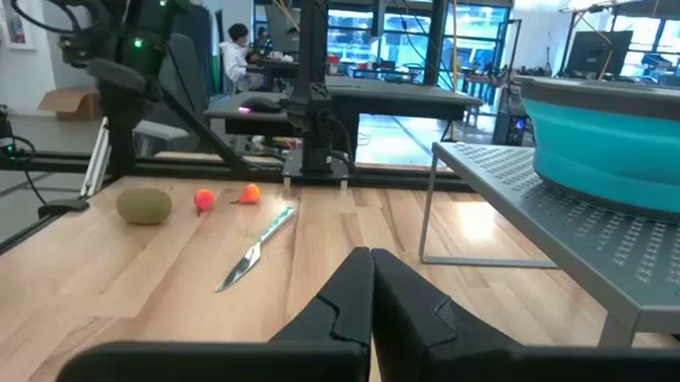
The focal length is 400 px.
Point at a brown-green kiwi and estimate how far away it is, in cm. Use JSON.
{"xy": [144, 205], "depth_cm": 53.6}
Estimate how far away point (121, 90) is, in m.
0.474
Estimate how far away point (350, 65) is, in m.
3.770
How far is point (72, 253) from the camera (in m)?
0.468
